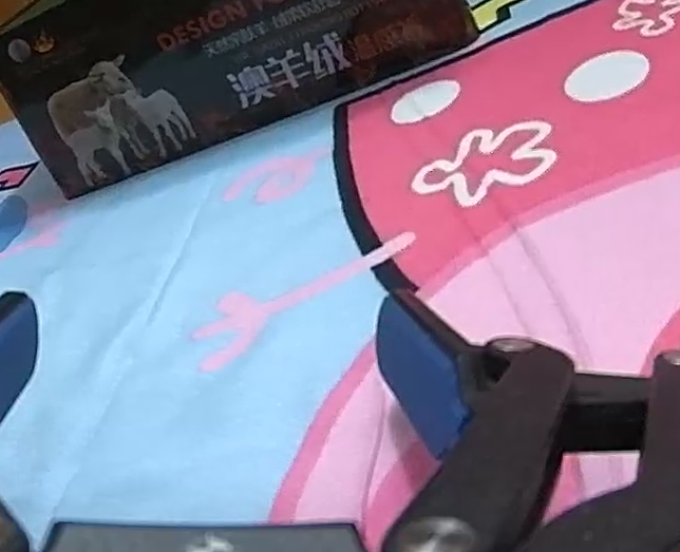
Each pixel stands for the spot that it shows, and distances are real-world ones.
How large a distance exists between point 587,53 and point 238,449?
161 millimetres

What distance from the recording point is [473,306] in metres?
0.173

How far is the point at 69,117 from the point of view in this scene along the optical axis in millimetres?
304

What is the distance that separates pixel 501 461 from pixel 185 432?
11.8 cm

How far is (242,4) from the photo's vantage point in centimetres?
27.4

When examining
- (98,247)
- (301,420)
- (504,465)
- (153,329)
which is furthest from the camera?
(98,247)

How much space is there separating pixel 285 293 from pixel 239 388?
3.2 cm

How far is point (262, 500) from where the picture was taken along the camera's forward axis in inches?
6.11

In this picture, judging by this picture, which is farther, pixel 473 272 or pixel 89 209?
pixel 89 209

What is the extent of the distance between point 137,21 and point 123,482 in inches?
7.09

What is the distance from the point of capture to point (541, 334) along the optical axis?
157 millimetres

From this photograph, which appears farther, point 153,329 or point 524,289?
point 153,329

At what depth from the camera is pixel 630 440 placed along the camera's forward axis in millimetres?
96

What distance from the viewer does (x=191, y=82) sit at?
29.3 centimetres

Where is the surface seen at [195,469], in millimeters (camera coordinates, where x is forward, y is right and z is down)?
(170, -30, 43)

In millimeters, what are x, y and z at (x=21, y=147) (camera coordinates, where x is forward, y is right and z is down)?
(431, -185, -72)

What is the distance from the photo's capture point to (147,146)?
0.310 m
